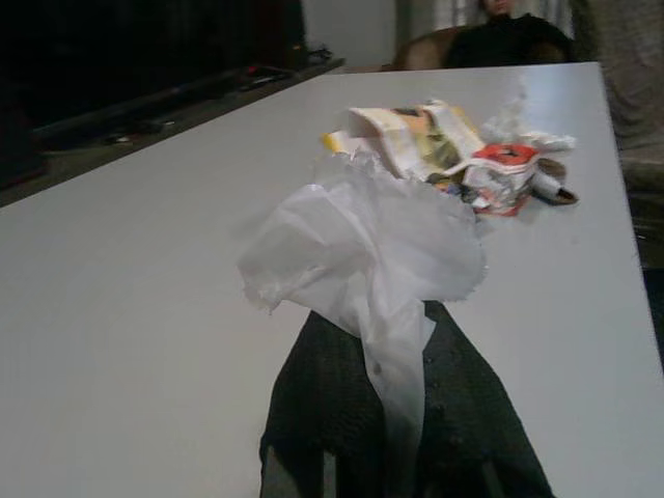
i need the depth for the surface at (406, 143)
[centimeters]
38.0
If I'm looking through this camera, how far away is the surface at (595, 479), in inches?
6.8
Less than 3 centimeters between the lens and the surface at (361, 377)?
No
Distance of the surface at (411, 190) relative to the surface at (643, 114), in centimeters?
151.0
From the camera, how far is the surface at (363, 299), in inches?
2.8
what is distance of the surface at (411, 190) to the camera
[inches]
3.4
